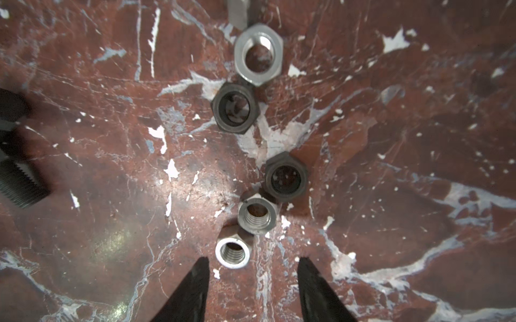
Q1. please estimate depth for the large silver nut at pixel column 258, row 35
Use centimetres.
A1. approx. 8.4 cm

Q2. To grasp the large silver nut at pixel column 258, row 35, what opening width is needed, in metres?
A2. approx. 0.023 m

